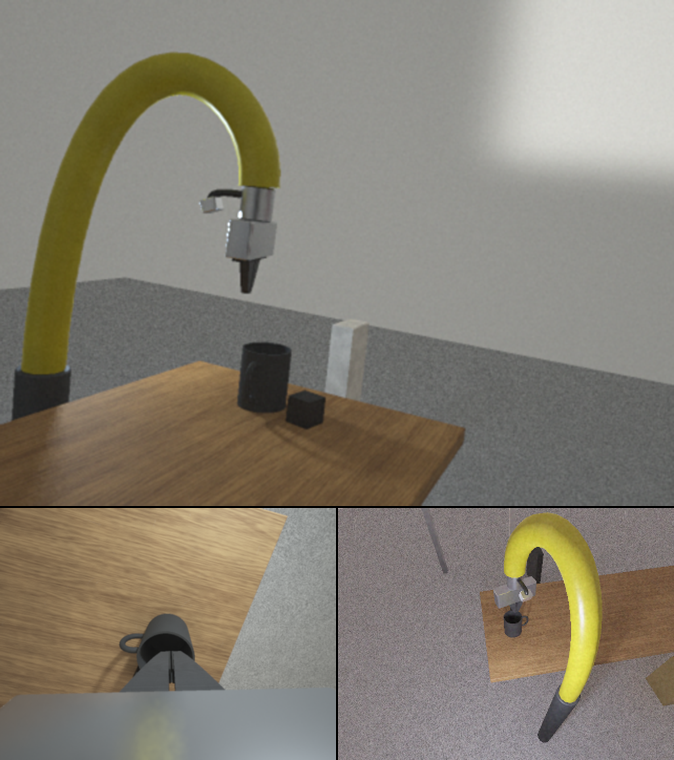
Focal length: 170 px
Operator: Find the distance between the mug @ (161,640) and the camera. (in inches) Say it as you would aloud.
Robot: Fourteen inches
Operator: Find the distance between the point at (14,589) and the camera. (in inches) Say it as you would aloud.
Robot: Thirteen inches
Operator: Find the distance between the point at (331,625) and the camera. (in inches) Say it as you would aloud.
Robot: Forty-five inches
